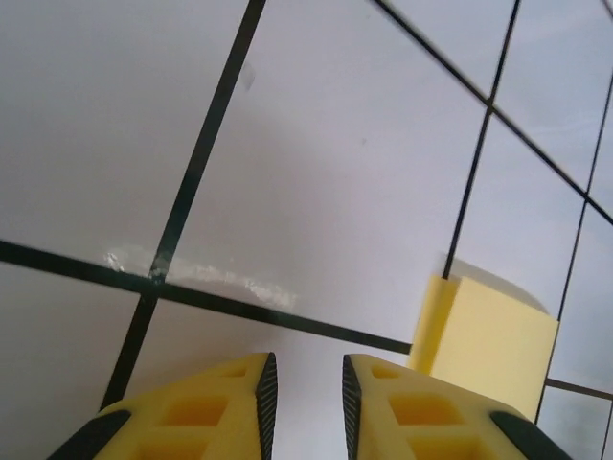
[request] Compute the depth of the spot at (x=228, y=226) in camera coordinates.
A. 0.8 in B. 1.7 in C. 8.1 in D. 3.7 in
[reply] D
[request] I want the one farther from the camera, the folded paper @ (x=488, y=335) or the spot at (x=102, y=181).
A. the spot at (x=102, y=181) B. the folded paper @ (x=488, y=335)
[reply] B
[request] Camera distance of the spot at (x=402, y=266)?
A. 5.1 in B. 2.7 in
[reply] A
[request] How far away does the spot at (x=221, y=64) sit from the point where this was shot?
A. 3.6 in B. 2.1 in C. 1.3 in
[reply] A
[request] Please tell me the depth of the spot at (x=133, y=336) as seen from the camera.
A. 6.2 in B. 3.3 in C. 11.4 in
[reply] B
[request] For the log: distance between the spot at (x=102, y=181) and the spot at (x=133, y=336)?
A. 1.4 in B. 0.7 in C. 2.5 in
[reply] A
